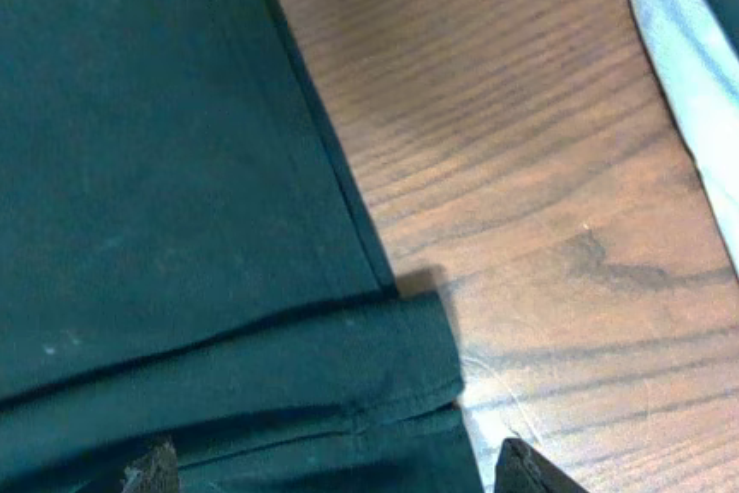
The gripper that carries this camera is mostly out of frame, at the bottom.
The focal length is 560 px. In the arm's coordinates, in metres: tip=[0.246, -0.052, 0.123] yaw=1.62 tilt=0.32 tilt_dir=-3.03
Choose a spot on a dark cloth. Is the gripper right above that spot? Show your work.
Dark cloth: at (93, 264)
Spot straight below the gripper: (344, 327)
Gap right in the picture ~ -0.104 m
Gap up in the picture ~ 0.025 m
Picture right, in the arm's axes = (cos(yaw), sin(yaw)) = (cos(1.62), sin(1.62)) = (-0.049, 0.999)
Picture up, in the arm's axes = (-sin(yaw), cos(yaw)) = (-0.999, -0.049)
Move = gap right * picture right + gap up * picture up = -0.104 * (-0.049, 0.999) + 0.025 * (-0.999, -0.049) = (-0.020, -0.105) m
Goal = tip + move = (0.246, -0.052) + (-0.020, -0.105) = (0.226, -0.157) m
Distance to move = sqrt((-0.020)**2 + (-0.105)**2) = 0.107 m
Lined up (within 0.02 m)? 0.107 >= 0.02, so no
